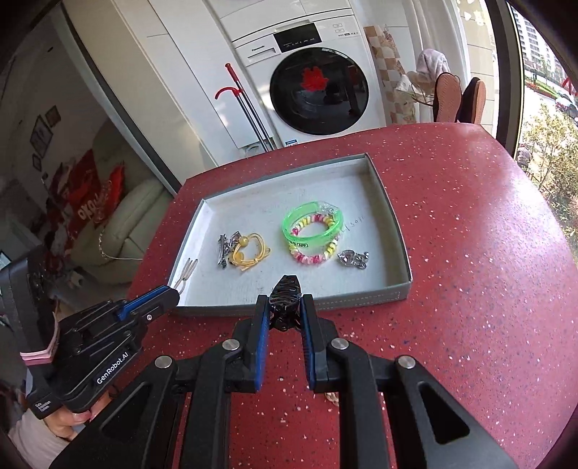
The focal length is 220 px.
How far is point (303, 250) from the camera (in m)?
0.254
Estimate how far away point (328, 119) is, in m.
1.015
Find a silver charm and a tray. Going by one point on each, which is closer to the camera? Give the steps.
Silver charm: pixel (348, 258), depth ≈ 23.3 cm
Tray: pixel (348, 183), depth ≈ 31.0 cm
Compare the depths: 23.3 < 31.0
Answer: silver charm
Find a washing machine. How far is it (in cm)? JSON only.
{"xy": [311, 72], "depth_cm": 80.4}
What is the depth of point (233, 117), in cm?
106.3
